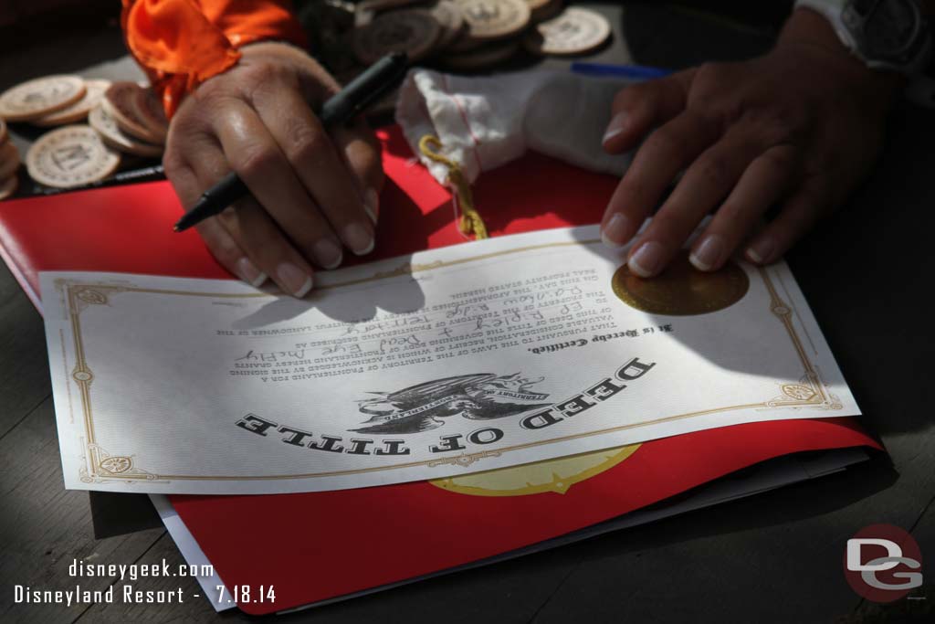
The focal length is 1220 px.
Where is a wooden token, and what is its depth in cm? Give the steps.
Position in the image: (70, 157)
Opposite edges: (26, 160), (119, 155)
Size in pixels = sqrt((119 - 26)^2 + (160 - 155)^2) = 93 px
Real size ≈ 3.8 cm
Distance = focal length * real size / size in pixels = 1220 * 3.8 / 93 = 49.8 cm
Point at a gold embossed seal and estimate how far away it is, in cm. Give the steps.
Position in the image: (682, 288)
Opposite edges: (614, 290), (749, 286)
Size in pixels = sqrt((749 - 614)^2 + (290 - 286)^2) = 135 px
Real size ≈ 4.9 cm
Distance = focal length * real size / size in pixels = 1220 * 4.9 / 135 = 44.3 cm
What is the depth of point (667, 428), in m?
0.40
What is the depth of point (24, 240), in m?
0.46
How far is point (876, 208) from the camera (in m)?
0.48
